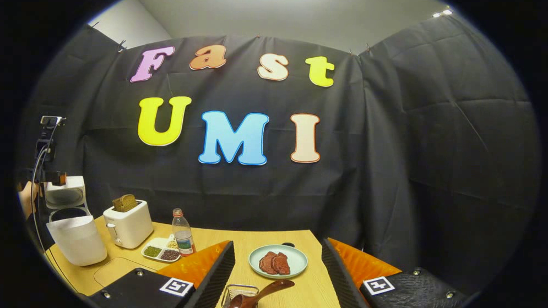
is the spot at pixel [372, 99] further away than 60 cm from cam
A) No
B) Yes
B
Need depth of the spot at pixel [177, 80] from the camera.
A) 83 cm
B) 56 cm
A
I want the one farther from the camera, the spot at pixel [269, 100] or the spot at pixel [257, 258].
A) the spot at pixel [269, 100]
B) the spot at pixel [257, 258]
A
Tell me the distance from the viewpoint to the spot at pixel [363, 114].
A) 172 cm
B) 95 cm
B
